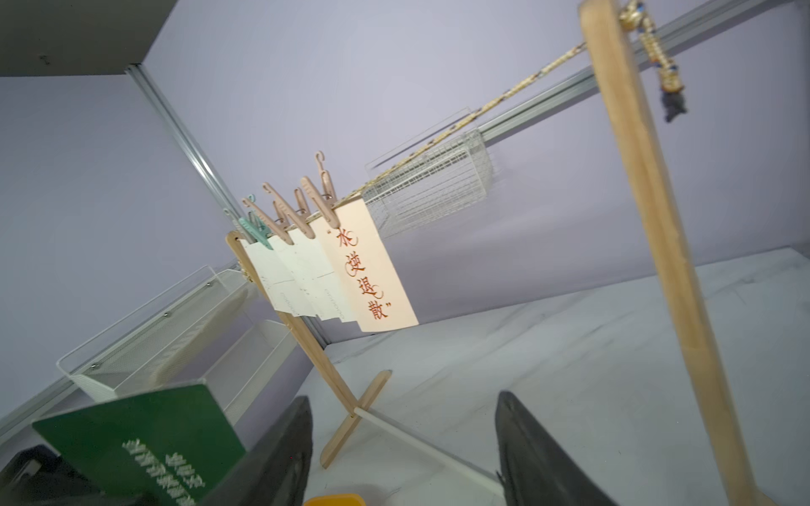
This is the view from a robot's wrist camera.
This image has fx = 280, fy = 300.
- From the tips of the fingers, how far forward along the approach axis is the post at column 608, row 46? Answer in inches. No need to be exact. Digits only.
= 3
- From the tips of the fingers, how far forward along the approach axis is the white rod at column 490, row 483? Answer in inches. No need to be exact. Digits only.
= 6
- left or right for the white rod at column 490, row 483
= right
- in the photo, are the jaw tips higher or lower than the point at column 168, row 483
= higher
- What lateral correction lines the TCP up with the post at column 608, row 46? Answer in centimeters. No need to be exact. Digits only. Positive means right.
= 9
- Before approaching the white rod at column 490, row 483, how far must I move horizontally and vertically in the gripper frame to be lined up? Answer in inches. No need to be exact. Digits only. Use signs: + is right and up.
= (5, -15)
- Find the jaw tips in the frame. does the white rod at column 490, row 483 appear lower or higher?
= lower
